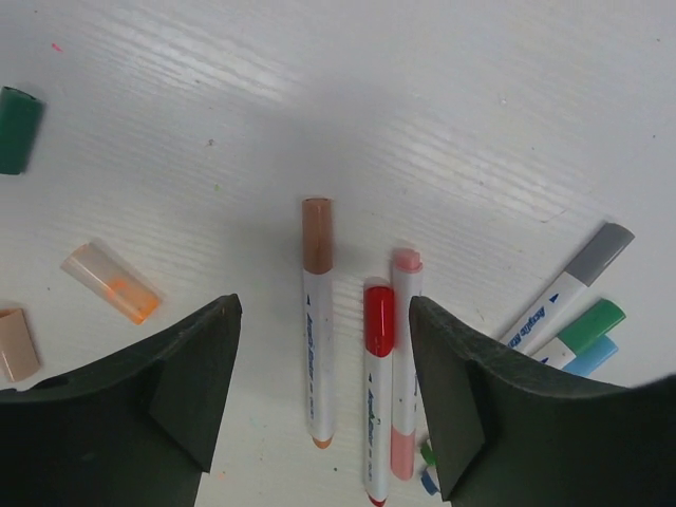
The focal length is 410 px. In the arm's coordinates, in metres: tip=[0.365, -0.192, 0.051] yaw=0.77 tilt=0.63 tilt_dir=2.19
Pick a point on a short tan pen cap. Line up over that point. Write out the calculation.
Short tan pen cap: pixel (19, 359)
Going straight down, the gripper lands at: (319, 278)
Gap right in the picture ≈ -0.132 m
Gap up in the picture ≈ -0.032 m
Picture right, in the arm's axes = (cos(yaw), sin(yaw)) = (cos(0.77), sin(0.77)) = (0.718, 0.696)
Picture up, in the arm's axes = (-sin(yaw), cos(yaw)) = (-0.696, 0.718)
Move = gap right · picture right + gap up · picture up = -0.132 · (0.718, 0.696) + (-0.032) · (-0.696, 0.718) = (-0.073, -0.115) m
Target = tip + move = (0.365, -0.192) + (-0.073, -0.115) = (0.292, -0.307) m
Length of the move = √((-0.073)² + (-0.115)²) = 0.136 m
Lined up already (within 0.02 m)? 0.136 ≥ 0.02, so no
